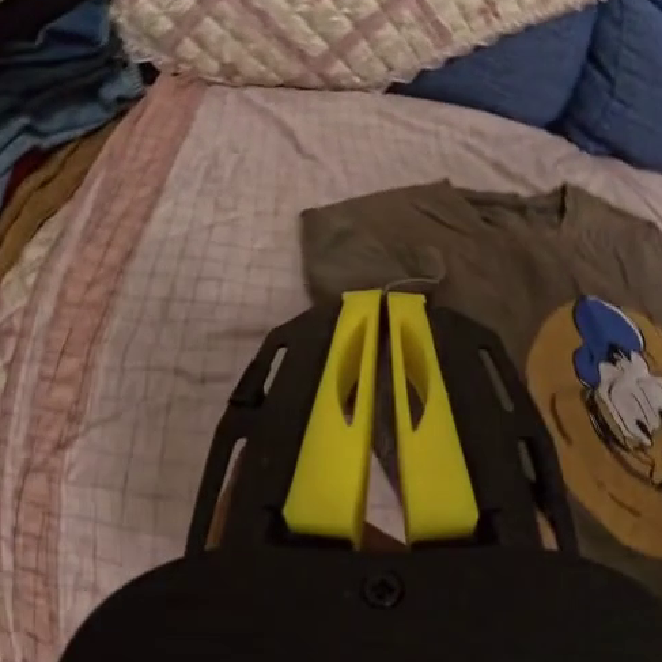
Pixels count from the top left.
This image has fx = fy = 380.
When you look at this picture and think about how far things are from the camera, which would you say is nearer, the surface at 127,328 or the surface at 267,0?
=> The surface at 127,328.
Is the surface at 72,147 nearer than 30 centimetres to the camera or not? Answer yes or no.
=> No.
the camera and the surface at 514,235 more than 40 centimetres apart? Answer yes or no.
=> Yes.
How far does the surface at 246,302 lie from the point of view of this shot? Roughly is fine. Say it as you would aloud.
=> Forty-eight centimetres.
Quick one: depth of the surface at 79,199? Roughly is fine. Say it as you would aloud.
=> Fifty-five centimetres.
